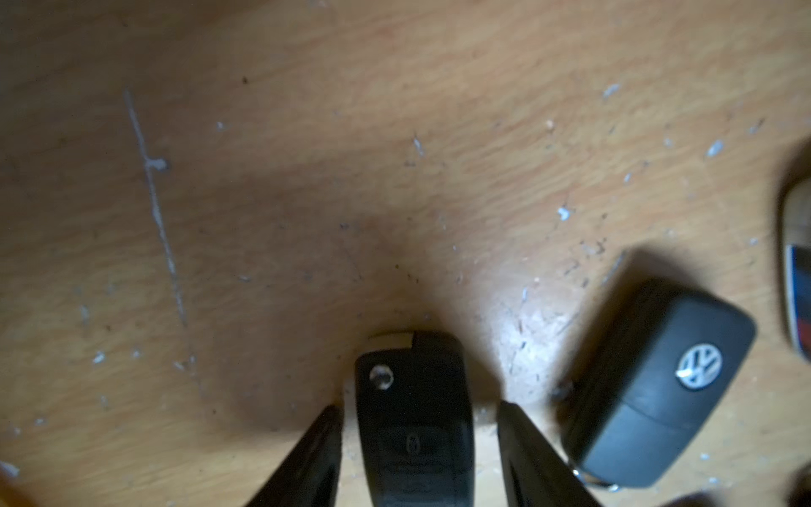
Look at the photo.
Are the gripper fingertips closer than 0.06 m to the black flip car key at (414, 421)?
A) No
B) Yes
B
